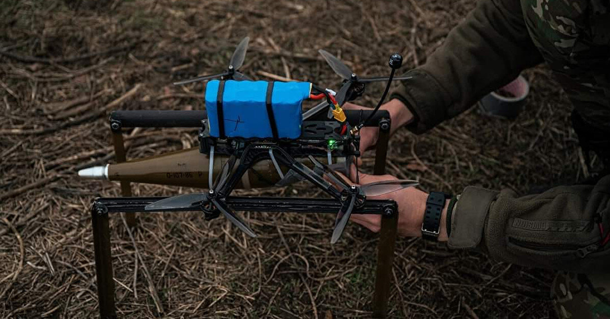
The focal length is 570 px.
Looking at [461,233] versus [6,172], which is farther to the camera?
[6,172]

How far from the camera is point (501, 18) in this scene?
3.08 m

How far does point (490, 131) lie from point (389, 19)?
1360 mm

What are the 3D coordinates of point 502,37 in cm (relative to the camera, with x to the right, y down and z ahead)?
(107, -66, 309)

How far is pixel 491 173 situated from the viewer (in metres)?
3.65

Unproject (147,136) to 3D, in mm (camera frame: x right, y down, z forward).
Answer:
(-1017, -148, 3699)

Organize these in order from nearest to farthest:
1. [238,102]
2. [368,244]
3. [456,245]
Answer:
[238,102], [456,245], [368,244]

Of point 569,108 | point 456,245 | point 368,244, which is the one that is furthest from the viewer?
point 569,108

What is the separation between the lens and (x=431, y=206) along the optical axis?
2.56 m

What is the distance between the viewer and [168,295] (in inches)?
115

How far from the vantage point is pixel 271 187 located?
2.57m

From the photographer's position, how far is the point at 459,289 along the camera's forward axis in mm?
3029

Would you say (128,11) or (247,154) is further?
(128,11)

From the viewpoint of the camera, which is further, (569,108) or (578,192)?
(569,108)

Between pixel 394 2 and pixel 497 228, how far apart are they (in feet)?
9.43

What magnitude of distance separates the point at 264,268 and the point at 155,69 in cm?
189

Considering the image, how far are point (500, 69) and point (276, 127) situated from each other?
1560mm

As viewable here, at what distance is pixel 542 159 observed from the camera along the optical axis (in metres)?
3.77

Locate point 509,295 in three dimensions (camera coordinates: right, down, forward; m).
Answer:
(1.07, 0.72, 3.00)

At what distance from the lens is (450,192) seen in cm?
351

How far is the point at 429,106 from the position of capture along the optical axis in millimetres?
3092

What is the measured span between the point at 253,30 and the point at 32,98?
172 cm

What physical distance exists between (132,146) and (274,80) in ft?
3.74
